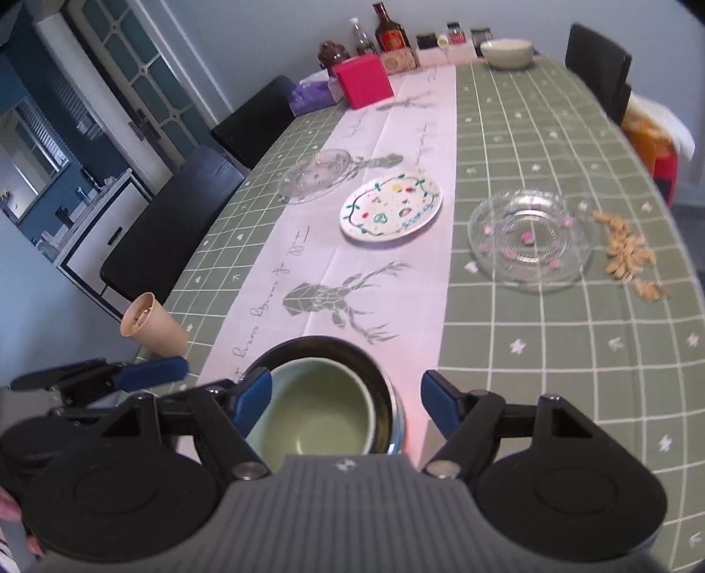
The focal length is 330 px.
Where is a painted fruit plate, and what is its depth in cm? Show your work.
Location: (390, 207)
Endpoints: (340, 224), (440, 190)
Span in the image = √((440 − 340)² + (224 − 190)²) = 106 px
True span ≈ 14.6 cm
Distance from the camera = focal length × true span ÷ span in the image = 330 × 14.6 ÷ 106 = 45.5 cm
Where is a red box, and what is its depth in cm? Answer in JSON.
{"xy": [363, 80], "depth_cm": 69.5}
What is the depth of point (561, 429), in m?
0.071
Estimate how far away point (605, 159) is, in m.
0.349
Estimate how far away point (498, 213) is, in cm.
36.9
